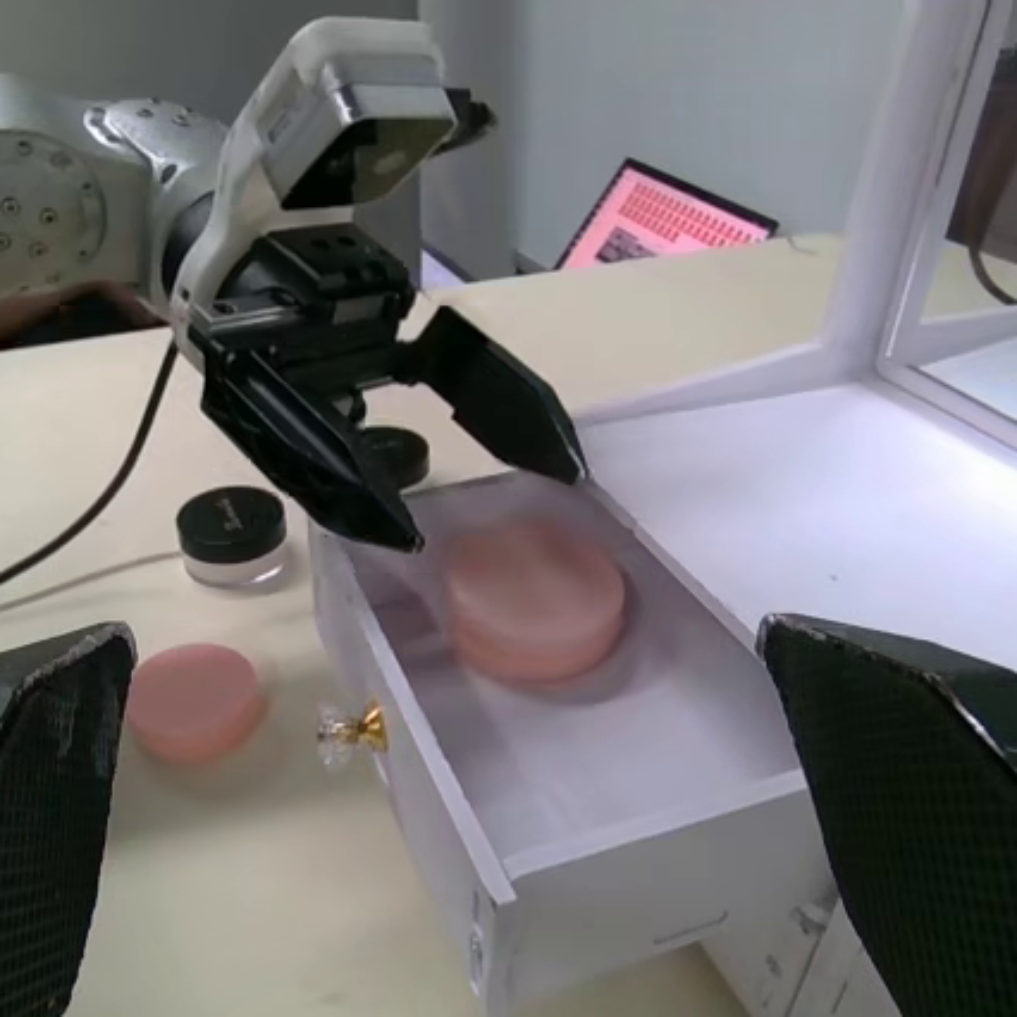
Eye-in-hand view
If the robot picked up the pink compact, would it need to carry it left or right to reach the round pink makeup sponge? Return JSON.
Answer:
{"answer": "left"}
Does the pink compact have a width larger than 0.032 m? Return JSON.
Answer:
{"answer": true}
